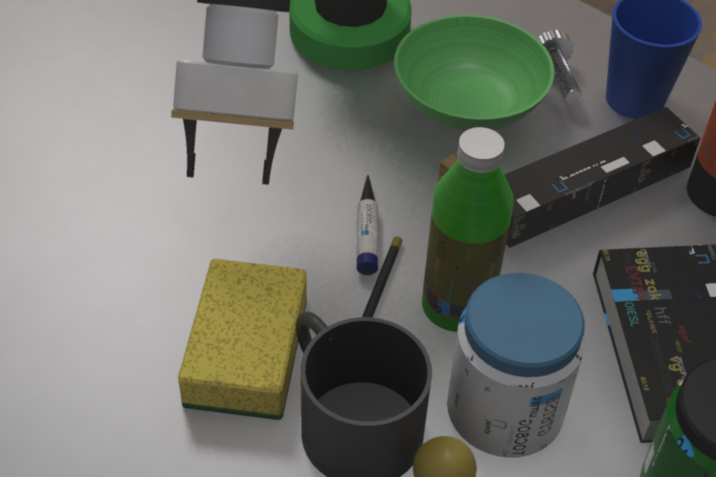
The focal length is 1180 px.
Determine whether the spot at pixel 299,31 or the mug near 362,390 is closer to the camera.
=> The mug near 362,390
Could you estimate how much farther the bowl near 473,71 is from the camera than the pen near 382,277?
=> About 169 millimetres
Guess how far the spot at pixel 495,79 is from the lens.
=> About 1081 millimetres
